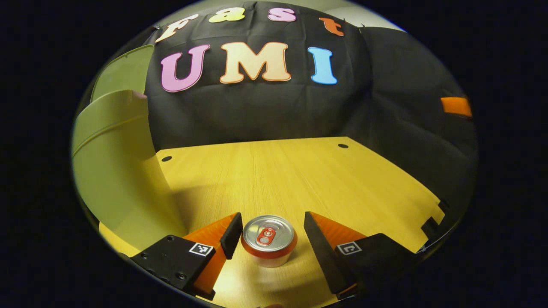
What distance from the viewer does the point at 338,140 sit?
25.55 inches

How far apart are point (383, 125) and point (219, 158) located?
2.758ft

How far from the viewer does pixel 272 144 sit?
2.007ft

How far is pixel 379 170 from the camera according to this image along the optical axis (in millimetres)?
375

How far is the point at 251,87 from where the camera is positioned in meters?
0.558

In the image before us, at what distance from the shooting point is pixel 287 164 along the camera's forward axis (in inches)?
17.49

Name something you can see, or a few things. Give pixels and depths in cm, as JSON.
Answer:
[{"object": "table", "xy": [299, 171], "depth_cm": 40.1}]

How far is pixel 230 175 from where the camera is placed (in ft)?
1.259

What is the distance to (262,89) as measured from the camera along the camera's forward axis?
57.0 cm

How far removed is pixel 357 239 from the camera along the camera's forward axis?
0.234 ft

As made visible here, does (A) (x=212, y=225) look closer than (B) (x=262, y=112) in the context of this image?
Yes

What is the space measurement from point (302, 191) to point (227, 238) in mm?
251

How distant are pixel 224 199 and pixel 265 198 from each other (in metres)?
0.095

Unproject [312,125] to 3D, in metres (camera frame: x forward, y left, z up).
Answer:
(0.688, -0.208, 0.178)

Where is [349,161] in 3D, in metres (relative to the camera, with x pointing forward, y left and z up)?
(0.445, -0.278, -0.028)

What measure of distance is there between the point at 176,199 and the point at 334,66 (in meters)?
0.916

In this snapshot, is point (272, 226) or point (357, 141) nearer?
point (272, 226)
